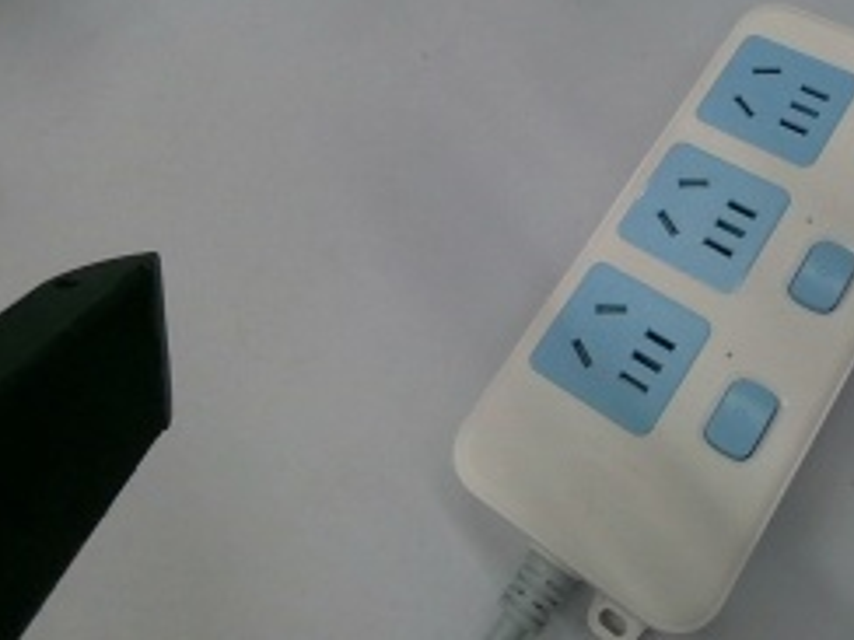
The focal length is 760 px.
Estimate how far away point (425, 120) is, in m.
0.263
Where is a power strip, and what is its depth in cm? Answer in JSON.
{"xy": [638, 431], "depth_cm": 17.9}
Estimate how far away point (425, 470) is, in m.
0.212
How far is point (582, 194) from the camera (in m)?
0.239
